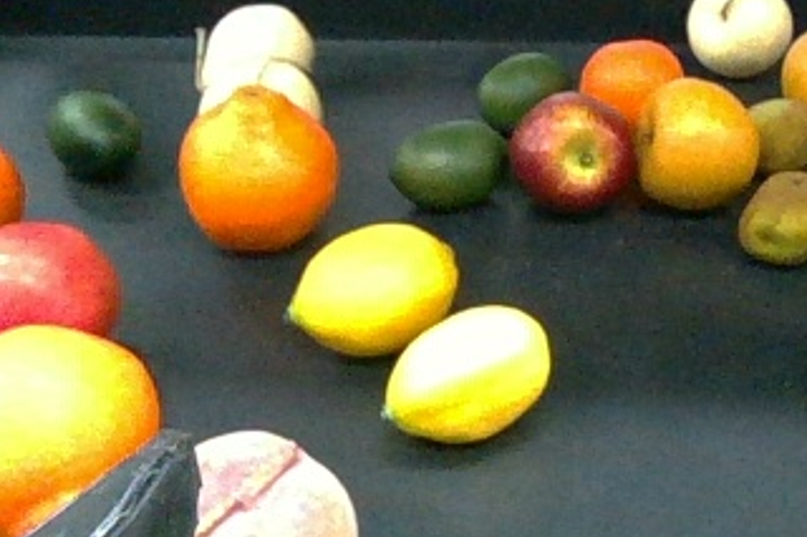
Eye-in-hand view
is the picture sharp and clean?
not really, it's a bit soft and grainy.
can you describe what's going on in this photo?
a bunch of different fruits are scattered across a dark surface, with two lemons near the middle and a cluster of mixed fruit toward the upper right. there are orange, red, green, brown and pale ones too. a dark angular piece, probably part of the gripper, pokes in at the bottom left.
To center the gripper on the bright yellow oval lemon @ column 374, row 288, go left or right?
left
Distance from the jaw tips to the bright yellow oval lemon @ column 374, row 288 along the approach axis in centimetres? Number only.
36.7
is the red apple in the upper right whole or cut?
it looks whole
